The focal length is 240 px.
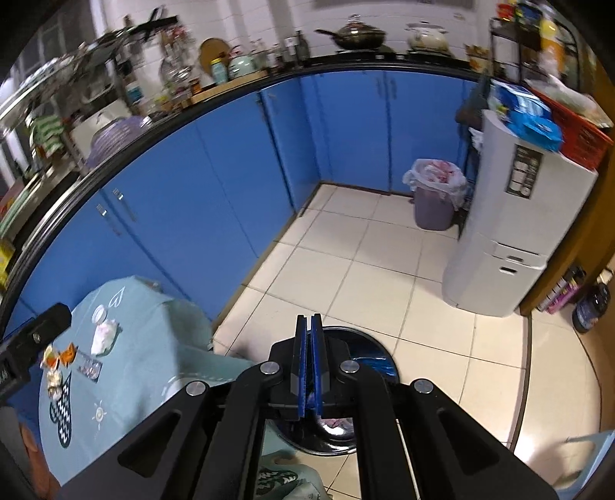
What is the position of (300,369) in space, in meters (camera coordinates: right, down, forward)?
(-0.002, 0.039, 0.079)

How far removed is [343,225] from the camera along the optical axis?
122.2cm

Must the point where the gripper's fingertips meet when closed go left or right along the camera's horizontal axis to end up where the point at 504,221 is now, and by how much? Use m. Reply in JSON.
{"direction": "right", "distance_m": 0.525}

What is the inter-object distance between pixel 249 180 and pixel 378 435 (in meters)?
0.984

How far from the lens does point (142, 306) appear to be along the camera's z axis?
1.034ft

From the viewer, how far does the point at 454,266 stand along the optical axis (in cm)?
75.7

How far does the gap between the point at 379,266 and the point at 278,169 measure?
65.1cm

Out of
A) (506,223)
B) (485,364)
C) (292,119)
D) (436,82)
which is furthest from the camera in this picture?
(292,119)

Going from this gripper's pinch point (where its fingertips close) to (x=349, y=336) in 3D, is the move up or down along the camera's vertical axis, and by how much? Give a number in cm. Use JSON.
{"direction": "down", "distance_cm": 9.1}

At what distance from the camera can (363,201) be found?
1.327m

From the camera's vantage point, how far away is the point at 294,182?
1193 mm

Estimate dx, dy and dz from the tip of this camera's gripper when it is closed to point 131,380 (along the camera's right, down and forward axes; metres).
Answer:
(-0.243, 0.127, 0.098)

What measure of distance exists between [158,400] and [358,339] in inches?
12.54

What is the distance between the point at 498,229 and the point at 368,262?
0.609 m

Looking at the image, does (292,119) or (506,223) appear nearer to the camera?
(506,223)

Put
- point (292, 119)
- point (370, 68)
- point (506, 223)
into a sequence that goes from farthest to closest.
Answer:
point (292, 119), point (370, 68), point (506, 223)

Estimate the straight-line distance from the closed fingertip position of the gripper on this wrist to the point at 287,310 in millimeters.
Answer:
844

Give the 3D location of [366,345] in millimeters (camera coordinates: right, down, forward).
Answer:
(100, 142, 374)

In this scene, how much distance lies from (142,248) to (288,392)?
27.46 inches

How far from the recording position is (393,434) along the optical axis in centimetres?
4.7

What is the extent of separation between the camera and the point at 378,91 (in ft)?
2.840

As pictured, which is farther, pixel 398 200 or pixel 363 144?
pixel 398 200

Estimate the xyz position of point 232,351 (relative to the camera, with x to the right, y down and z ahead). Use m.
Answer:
(-0.298, 0.360, 0.868)

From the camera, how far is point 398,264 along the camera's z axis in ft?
3.265

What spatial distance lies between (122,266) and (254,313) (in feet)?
1.896

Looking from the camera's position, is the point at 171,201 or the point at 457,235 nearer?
the point at 171,201

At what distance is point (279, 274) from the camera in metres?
1.085
